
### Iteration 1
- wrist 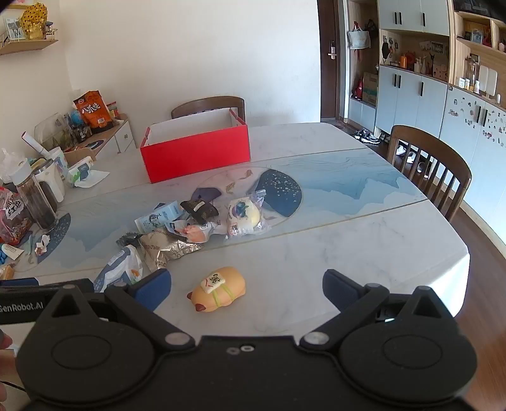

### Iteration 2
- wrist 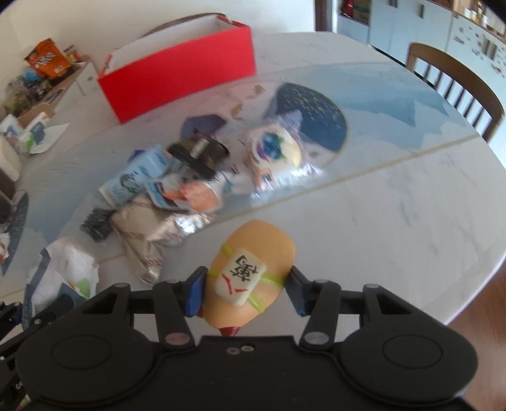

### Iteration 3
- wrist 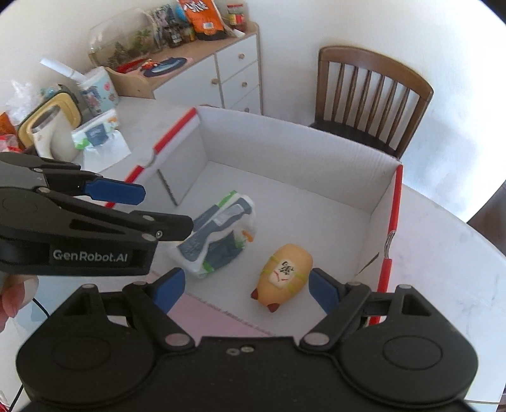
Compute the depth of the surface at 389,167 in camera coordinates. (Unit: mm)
229 millimetres

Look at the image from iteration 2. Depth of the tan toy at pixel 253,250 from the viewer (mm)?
122 millimetres

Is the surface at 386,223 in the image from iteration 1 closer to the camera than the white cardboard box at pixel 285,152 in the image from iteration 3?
Nope

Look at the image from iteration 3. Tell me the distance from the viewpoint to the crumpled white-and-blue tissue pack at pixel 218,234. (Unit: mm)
245 millimetres

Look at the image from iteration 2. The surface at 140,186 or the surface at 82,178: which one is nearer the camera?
The surface at 140,186

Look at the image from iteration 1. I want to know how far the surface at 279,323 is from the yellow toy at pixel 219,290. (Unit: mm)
89 millimetres

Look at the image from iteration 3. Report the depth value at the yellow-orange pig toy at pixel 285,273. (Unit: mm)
228 millimetres

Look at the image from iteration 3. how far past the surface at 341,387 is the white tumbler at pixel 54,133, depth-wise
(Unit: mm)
318 millimetres

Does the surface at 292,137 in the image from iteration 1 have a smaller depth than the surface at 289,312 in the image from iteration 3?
Nope

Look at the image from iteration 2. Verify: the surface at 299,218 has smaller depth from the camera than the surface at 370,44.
Yep

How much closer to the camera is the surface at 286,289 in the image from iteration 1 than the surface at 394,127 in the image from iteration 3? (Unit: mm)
444 millimetres

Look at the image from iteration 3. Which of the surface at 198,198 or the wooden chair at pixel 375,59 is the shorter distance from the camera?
The surface at 198,198

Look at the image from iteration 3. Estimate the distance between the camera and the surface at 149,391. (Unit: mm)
37 millimetres

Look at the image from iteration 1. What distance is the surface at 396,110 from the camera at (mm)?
2014 millimetres

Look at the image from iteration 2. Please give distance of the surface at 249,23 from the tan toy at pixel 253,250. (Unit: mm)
1381 millimetres

